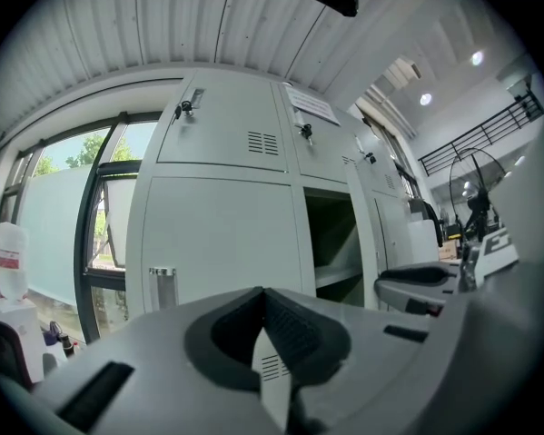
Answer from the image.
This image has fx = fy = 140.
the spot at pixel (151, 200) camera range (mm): 171
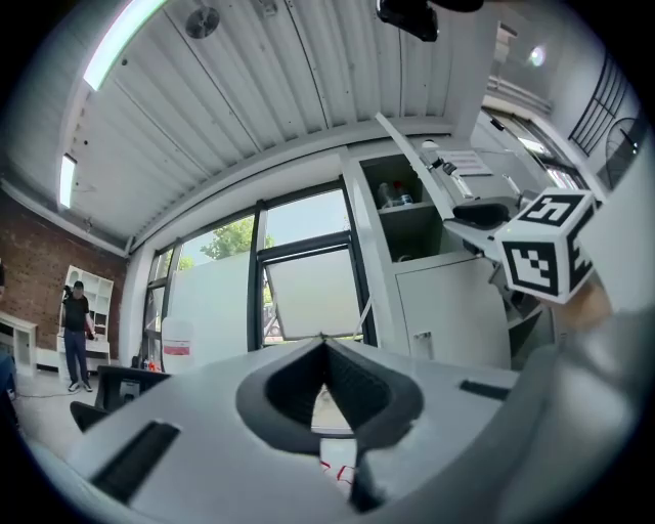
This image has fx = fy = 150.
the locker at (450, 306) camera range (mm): 300
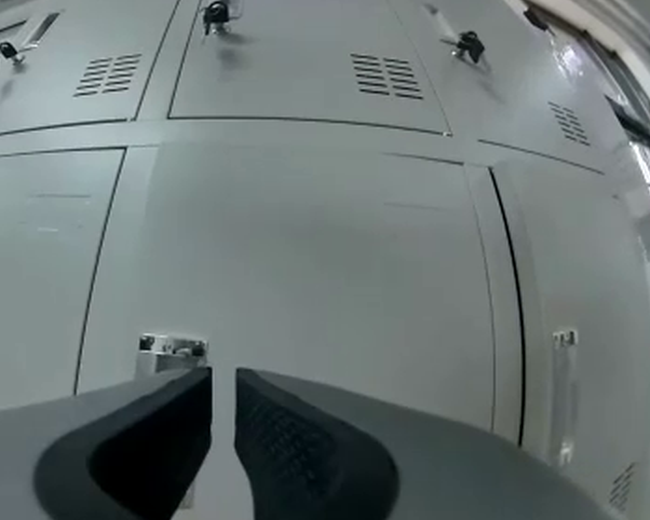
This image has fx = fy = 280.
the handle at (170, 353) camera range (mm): 151
